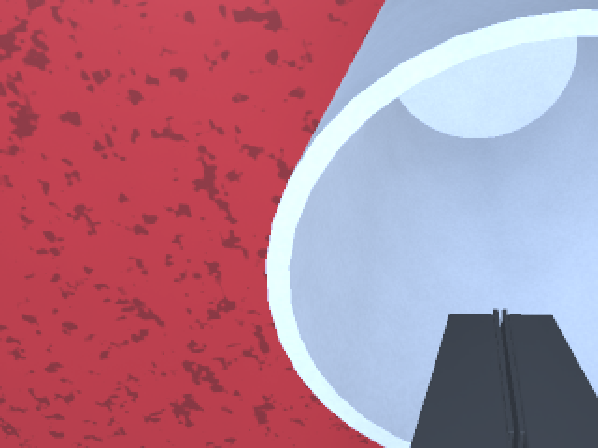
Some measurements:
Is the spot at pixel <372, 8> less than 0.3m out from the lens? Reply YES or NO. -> YES
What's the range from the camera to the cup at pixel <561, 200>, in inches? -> Approx. 5.8in
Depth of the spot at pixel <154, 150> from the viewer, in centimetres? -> Approx. 19.5cm
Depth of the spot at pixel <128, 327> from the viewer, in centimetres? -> Approx. 23.6cm
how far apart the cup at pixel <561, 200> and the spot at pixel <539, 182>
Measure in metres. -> Approx. 0.010m
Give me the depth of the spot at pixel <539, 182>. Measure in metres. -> Approx. 0.155m
